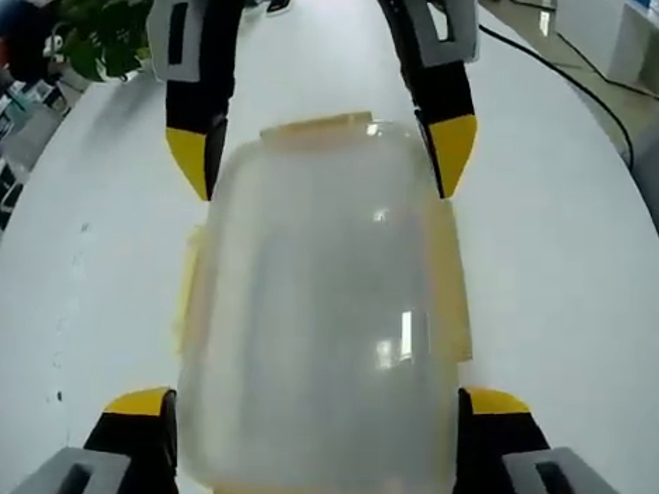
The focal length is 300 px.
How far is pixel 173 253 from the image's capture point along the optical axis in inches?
9.15

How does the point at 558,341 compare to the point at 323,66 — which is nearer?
the point at 558,341

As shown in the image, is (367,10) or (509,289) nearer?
(509,289)

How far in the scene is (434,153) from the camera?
11.2cm

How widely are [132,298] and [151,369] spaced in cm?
7.3

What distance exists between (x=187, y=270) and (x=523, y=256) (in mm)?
244

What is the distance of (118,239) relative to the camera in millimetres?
269

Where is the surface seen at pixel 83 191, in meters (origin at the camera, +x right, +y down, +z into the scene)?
(-0.409, -0.095, 0.362)

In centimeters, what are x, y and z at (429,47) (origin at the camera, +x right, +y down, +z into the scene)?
(3.4, -6.9, 8.1)

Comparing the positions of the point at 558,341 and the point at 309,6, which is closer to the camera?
the point at 558,341

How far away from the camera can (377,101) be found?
0.24 m

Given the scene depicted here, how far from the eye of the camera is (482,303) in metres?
0.15

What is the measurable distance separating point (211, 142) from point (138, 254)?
0.642ft

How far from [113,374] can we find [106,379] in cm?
1.5

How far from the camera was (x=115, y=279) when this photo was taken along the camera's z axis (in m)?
0.24

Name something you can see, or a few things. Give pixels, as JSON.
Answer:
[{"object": "clear rectangular plastic container", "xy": [316, 334]}]

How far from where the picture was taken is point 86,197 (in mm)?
348

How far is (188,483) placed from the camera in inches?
5.61
